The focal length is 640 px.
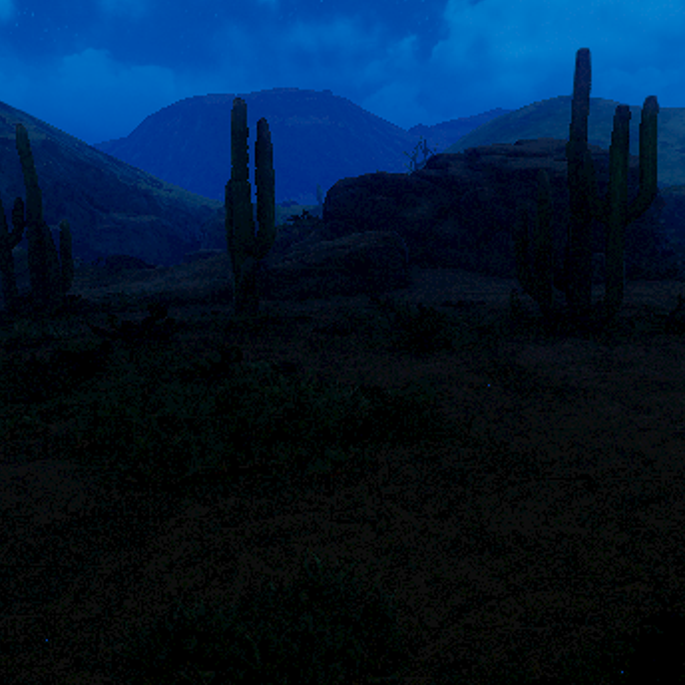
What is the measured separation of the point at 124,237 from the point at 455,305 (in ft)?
122

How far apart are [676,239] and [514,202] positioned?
1609 centimetres

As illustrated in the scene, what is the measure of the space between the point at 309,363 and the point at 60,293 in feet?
27.3

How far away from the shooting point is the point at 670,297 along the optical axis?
1255 cm

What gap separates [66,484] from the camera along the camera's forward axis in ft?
13.1

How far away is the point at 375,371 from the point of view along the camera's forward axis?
23.3 ft

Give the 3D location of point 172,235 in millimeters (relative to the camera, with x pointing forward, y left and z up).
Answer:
(48620, 12610, 7700)

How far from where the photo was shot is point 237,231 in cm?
1053

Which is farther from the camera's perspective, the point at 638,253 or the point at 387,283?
the point at 638,253

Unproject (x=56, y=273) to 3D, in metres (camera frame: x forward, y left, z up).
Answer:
(13.79, 6.02, 1.39)

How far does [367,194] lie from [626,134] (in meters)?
14.7

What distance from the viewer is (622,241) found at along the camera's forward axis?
30.1 ft

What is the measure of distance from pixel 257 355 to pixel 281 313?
11.8 ft

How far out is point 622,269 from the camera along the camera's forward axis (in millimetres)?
9214

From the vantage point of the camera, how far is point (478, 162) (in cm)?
2392

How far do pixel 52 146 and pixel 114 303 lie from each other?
134 ft

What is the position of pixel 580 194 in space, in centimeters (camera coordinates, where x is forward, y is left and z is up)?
(963, -352, 216)

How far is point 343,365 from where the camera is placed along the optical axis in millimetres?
7654

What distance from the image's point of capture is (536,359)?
737 centimetres
